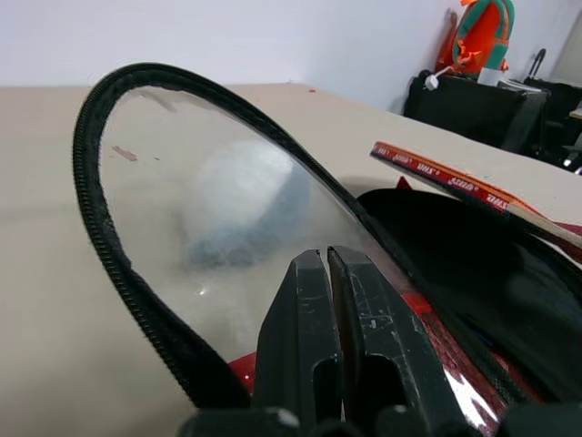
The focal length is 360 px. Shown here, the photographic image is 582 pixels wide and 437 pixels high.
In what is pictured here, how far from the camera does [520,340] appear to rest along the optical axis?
192 millimetres

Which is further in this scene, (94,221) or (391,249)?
(391,249)

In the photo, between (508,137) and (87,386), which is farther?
(508,137)

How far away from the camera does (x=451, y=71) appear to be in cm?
105.3

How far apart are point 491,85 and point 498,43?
110 millimetres

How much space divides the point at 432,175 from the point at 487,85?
992 mm

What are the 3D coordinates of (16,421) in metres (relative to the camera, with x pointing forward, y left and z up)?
(0.130, 0.104, -0.075)

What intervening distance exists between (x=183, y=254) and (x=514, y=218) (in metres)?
0.185

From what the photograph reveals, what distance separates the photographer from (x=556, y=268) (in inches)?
9.55

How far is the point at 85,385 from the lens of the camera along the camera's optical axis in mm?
145

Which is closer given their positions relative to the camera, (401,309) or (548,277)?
(401,309)

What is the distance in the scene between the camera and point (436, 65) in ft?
3.737

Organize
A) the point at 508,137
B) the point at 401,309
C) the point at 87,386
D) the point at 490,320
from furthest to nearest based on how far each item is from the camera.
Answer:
the point at 508,137 > the point at 490,320 > the point at 87,386 > the point at 401,309

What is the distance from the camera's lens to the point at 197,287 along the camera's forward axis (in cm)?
16.8

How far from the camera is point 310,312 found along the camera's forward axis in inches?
2.64

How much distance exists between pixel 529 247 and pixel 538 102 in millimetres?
960

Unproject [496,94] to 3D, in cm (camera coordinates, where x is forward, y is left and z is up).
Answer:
(93.1, -53.2, 33.4)

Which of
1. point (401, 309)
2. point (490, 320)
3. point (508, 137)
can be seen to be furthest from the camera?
point (508, 137)

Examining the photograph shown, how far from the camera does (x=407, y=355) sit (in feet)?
0.198

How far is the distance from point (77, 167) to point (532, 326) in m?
0.236

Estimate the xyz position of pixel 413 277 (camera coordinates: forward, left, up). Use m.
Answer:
(0.189, -0.063, -0.030)

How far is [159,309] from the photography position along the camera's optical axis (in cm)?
7.7

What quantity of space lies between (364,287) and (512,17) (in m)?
1.215
